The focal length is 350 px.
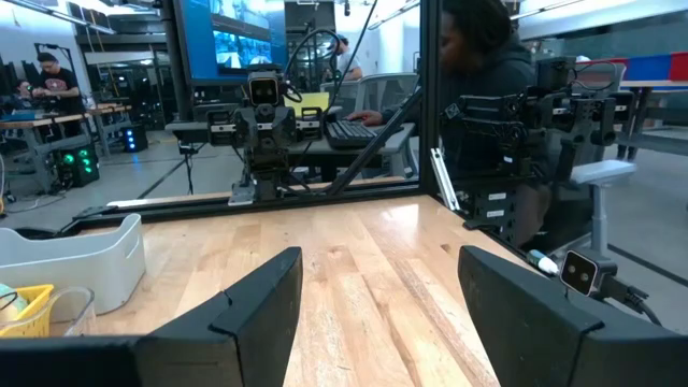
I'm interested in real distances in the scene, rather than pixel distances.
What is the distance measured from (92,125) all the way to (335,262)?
5.422 meters

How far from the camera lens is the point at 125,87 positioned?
4.539 metres

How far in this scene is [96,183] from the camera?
3.901 metres

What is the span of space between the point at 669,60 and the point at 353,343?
9.803 ft

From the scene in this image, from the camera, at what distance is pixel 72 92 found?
4.017 meters

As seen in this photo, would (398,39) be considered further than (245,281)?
Yes

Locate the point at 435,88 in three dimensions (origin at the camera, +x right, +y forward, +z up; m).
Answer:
(0.187, 0.730, 0.228)

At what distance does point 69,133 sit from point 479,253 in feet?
17.563

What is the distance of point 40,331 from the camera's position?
357mm

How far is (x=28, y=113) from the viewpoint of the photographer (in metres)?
3.598

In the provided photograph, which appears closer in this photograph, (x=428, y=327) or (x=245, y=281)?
(x=245, y=281)

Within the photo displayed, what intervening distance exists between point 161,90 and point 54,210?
2.143m

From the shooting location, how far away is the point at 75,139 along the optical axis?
13.027 feet

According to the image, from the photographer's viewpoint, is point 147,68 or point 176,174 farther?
point 147,68

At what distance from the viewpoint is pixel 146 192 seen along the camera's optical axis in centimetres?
340.5

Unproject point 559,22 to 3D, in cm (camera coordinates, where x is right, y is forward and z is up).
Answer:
(249.3, 403.5, 205.0)

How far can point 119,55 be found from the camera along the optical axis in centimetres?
444.5
